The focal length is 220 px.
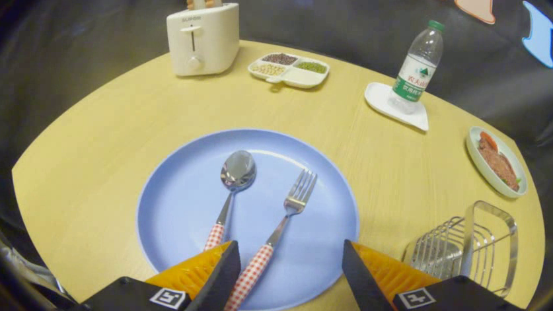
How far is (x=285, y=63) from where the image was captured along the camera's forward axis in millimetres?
446

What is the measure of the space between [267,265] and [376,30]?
678 millimetres

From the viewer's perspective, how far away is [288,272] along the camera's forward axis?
0.542 feet

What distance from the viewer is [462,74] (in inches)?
16.23

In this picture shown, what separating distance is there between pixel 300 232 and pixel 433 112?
17.08 inches

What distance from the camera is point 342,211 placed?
199 mm

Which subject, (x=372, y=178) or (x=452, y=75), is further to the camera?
(x=452, y=75)

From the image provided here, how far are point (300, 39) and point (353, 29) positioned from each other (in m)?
0.176

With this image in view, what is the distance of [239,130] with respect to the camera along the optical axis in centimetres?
26.7

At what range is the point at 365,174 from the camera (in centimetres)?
25.7

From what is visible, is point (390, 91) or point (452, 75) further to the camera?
point (452, 75)

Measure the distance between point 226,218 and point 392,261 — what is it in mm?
156

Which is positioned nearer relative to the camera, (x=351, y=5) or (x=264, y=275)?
(x=264, y=275)

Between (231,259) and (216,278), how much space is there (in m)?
0.032

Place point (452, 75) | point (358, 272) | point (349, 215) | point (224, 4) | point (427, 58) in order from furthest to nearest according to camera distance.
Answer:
1. point (452, 75)
2. point (224, 4)
3. point (427, 58)
4. point (349, 215)
5. point (358, 272)

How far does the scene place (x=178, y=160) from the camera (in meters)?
0.233

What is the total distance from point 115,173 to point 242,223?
0.660 ft

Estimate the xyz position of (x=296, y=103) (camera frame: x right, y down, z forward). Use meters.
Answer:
(0.033, -0.103, 0.360)

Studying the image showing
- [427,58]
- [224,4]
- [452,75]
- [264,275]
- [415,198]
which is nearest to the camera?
[264,275]

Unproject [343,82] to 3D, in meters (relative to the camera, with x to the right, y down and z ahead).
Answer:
(0.143, -0.187, 0.435)

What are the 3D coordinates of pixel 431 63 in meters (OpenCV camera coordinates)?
(0.265, -0.191, 0.276)

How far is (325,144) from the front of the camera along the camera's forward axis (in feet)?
0.955

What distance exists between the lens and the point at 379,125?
1.092 feet
